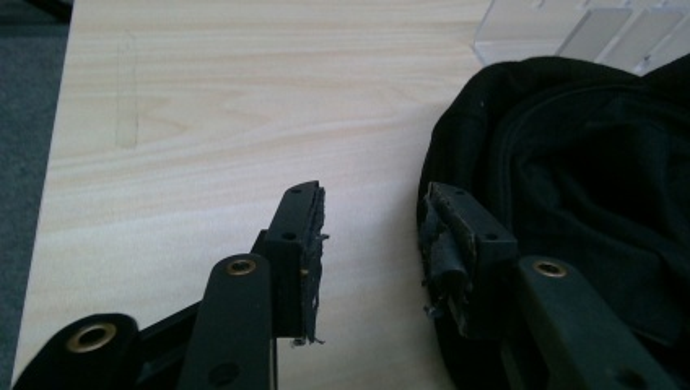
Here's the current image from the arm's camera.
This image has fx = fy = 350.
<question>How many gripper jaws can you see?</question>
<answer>Two jaws.</answer>
<question>How far back from point [373, 257] is point [238, 112] along the optical axis (meters)?</question>
<answer>0.030 m</answer>
<question>Estimate, in the real 3D scene, the distance from the spot @ [570, 187] to point [436, 75]. Report lengths in meters.</question>
<answer>0.116 m</answer>
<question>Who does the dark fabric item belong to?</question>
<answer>The photo doesn't show who owns it, so I can't tell.</answer>
<question>I need to know if the spot @ [570, 187] is closer than 0.08 m to the camera. Answer yes or no.</question>
<answer>no</answer>
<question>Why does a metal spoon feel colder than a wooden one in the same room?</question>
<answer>Metal conducts heat away from your hand faster than wood does.</answer>
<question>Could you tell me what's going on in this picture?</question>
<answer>A black two-fingered gripper is held open above a pale wood-grain tabletop, with a dark fabric item on the right and a clear plastic object in the top right corner.</answer>
<question>Of the two, point [467, 41] and point [337, 350], which is closest to the camera?</question>
<answer>point [337, 350]</answer>
